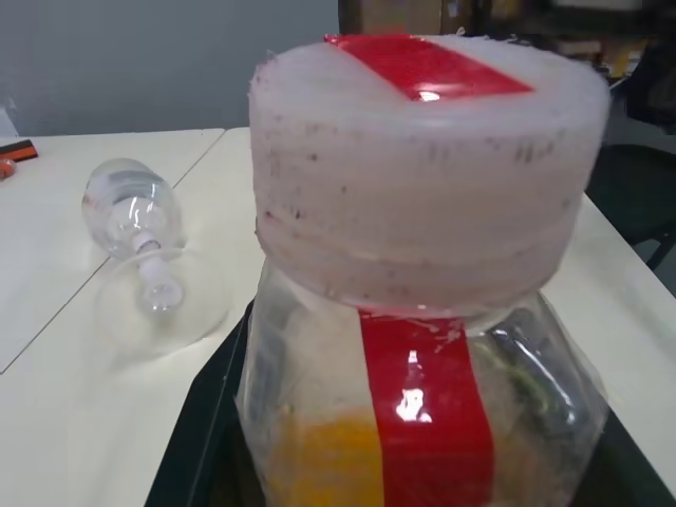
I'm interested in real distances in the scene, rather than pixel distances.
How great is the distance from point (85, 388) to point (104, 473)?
6.0 cm

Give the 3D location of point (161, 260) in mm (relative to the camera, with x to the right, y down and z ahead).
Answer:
(-108, 3, 254)

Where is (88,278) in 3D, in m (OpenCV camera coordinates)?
(-0.189, 0.017, 0.314)

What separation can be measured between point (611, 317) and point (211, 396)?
0.264 meters

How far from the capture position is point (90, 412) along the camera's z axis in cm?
22.0

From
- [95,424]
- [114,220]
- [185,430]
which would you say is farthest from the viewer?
[114,220]

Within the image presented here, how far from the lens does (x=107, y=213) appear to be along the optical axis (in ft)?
0.985

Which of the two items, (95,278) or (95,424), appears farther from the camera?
(95,278)

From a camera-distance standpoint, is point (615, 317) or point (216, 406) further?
point (615, 317)

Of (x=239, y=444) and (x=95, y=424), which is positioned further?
(x=95, y=424)

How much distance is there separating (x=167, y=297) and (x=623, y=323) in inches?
10.98

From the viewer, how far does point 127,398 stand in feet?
0.742

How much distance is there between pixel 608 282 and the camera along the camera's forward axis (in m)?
0.278

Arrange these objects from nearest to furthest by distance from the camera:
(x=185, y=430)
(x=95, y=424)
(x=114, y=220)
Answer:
(x=185, y=430) → (x=95, y=424) → (x=114, y=220)

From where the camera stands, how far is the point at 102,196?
1.011 ft

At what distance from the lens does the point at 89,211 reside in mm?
308

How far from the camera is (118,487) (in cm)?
18.6

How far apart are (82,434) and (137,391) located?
31 mm

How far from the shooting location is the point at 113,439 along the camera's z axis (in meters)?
0.206

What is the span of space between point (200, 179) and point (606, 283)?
1.272 feet

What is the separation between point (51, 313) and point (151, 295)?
8.8 cm

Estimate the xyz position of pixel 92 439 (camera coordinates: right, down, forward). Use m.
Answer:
(-0.123, 0.092, 0.207)

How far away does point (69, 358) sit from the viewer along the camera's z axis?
25.1cm
